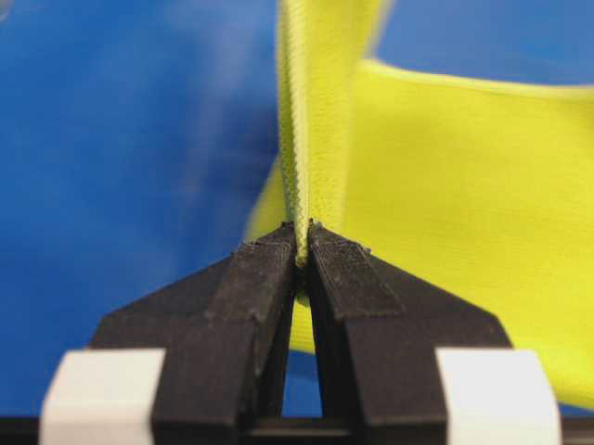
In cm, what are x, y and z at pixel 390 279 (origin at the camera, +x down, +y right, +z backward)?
(1.0, 1.8, -10.1)

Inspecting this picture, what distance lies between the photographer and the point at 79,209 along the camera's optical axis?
0.292 metres

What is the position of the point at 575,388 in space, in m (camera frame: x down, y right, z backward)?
(0.067, 0.113, -0.229)

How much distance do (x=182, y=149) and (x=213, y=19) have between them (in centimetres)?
8.5

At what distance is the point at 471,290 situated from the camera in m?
0.251

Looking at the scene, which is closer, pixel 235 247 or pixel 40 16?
pixel 235 247

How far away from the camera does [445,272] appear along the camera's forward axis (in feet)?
0.835

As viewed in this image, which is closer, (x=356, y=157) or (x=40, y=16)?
(x=356, y=157)

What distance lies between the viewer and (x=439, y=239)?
260mm

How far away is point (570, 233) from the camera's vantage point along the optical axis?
257 millimetres

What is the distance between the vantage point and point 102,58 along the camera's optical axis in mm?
330

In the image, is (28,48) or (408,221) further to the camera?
(28,48)

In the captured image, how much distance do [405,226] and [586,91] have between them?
115mm

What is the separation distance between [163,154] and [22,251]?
3.26 inches

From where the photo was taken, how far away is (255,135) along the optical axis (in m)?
0.299

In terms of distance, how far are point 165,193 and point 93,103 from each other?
72mm

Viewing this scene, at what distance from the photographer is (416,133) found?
28.2 cm

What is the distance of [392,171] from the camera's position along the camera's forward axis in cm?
27.5

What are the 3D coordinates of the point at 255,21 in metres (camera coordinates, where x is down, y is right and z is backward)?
(-0.110, -0.017, -0.330)

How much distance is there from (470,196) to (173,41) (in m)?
0.183

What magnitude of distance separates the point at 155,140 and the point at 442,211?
14.8cm
